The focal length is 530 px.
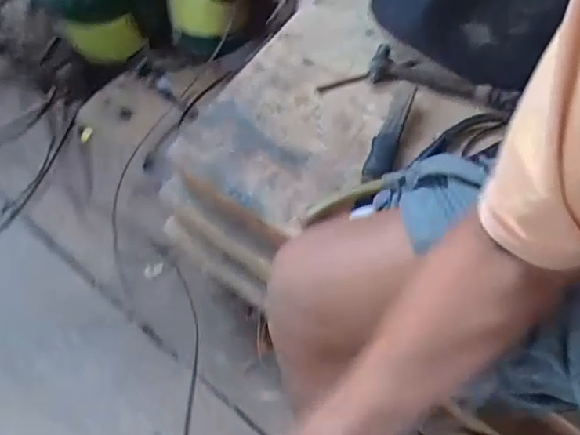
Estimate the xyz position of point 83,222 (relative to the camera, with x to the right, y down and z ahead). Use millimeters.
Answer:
(-361, 10, 938)

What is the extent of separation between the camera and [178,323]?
841 mm

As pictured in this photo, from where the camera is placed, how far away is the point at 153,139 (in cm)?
96.8

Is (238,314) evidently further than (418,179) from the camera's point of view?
Yes

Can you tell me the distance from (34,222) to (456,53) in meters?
0.724

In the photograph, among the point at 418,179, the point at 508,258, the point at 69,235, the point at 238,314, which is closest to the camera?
the point at 508,258

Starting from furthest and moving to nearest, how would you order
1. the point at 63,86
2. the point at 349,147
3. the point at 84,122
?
the point at 63,86
the point at 84,122
the point at 349,147

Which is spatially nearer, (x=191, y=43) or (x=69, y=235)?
(x=69, y=235)

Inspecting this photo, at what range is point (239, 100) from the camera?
0.642 meters

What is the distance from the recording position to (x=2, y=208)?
3.196 ft

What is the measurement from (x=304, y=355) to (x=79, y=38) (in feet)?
3.169

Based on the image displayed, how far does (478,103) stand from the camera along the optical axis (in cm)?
60.1

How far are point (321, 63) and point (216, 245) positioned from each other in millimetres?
259

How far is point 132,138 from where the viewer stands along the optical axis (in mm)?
1006

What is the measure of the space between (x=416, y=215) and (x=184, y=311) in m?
0.494

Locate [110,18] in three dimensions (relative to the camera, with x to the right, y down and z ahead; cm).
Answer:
(-35.8, -39.8, 107.1)

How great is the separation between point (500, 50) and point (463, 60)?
0.145 feet

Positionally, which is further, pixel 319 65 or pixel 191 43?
pixel 191 43

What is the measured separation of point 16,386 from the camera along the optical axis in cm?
82.5

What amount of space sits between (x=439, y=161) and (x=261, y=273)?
267mm

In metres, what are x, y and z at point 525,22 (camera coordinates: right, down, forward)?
(0.246, -0.204, 0.557)

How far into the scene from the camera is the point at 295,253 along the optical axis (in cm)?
47.4

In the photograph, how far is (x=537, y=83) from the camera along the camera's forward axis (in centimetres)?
30.3
